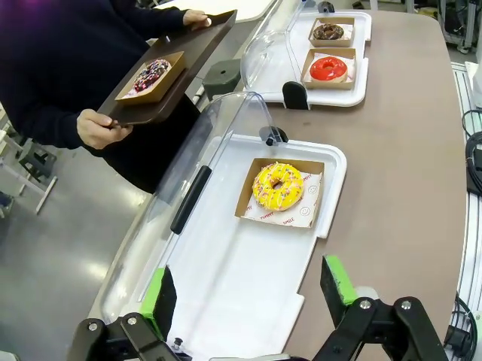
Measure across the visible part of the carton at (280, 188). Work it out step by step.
Actual span ≈ 12.4 cm
Opposite edges: (275, 223), (286, 159)
Span in the image = √((286 − 275)² + (223 − 159)²) = 65 px
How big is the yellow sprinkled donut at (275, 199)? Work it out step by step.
Actual span ≈ 9.3 cm
Opposite edges: (252, 186), (303, 186)
Span in the image = 303 − 252 = 51 px
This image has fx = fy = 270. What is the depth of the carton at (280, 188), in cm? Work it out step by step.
Depth = focal length × actual span ÷ span in the image = 270 × 12.4 ÷ 65 = 51.5 cm
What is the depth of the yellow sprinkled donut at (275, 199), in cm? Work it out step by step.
Depth = focal length × actual span ÷ span in the image = 270 × 9.3 ÷ 51 = 49.2 cm
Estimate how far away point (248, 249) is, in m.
0.48
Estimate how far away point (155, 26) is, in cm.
67.8
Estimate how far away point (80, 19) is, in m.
0.52
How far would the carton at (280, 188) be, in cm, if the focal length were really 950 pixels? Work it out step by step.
Depth = focal length × actual span ÷ span in the image = 950 × 12.4 ÷ 65 = 181.2 cm
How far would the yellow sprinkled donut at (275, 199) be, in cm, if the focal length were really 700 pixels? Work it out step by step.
Depth = focal length × actual span ÷ span in the image = 700 × 9.3 ÷ 51 = 127.6 cm
